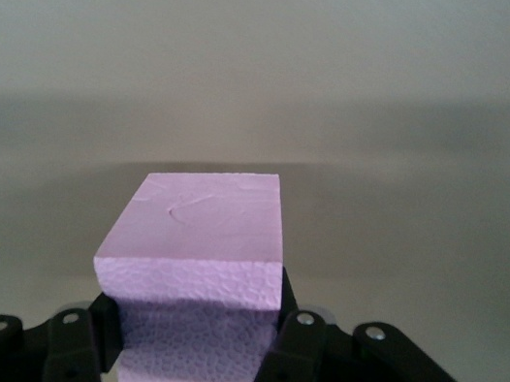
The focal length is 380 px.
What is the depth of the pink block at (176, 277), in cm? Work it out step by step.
True size ≈ 5.9 cm
Endpoints: (98, 277), (281, 277)
Size in the image = 281 - 98 = 183 px
Distance = focal length · true size / size in the image = 380 · 5.9 / 183 = 12.3 cm
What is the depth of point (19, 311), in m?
0.257
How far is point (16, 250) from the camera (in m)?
0.243
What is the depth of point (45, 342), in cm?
10.9
